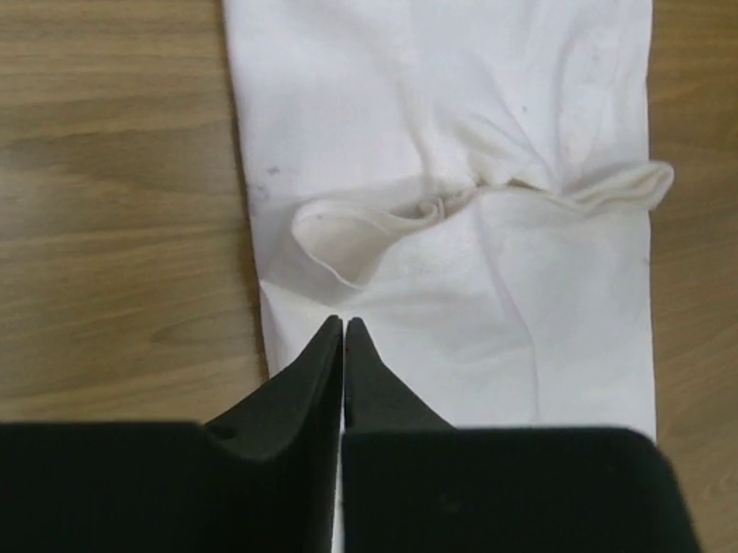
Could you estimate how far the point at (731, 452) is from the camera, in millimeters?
432 mm.
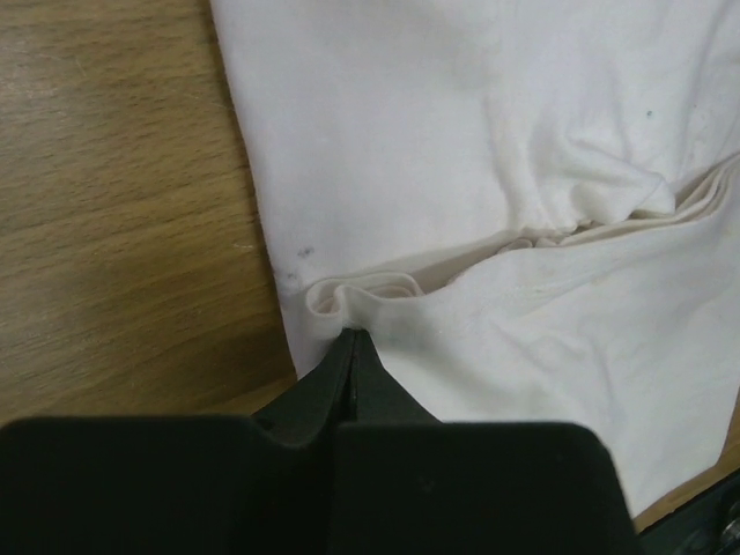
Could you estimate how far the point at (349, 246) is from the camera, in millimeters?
139 mm.
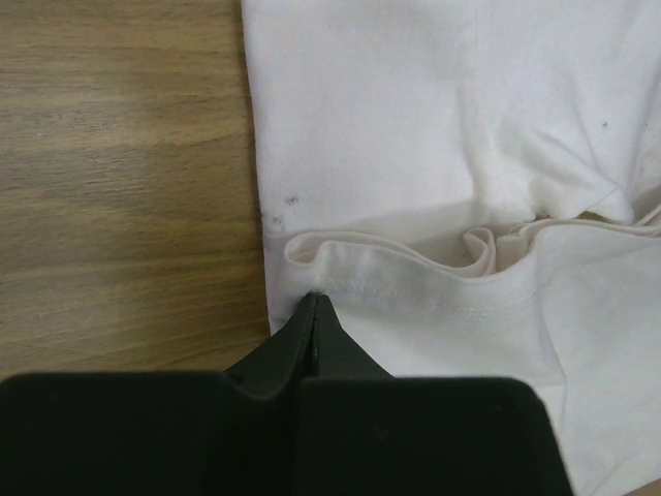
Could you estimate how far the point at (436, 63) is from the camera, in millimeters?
132 mm.
